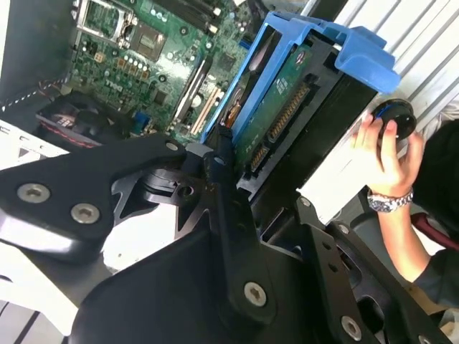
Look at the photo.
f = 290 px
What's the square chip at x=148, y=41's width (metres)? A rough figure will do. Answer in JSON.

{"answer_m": 0.04}

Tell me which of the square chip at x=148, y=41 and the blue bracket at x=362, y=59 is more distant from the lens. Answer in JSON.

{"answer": "square chip"}

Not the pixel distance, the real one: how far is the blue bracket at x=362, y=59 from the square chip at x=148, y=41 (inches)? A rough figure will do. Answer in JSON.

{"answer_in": 15}

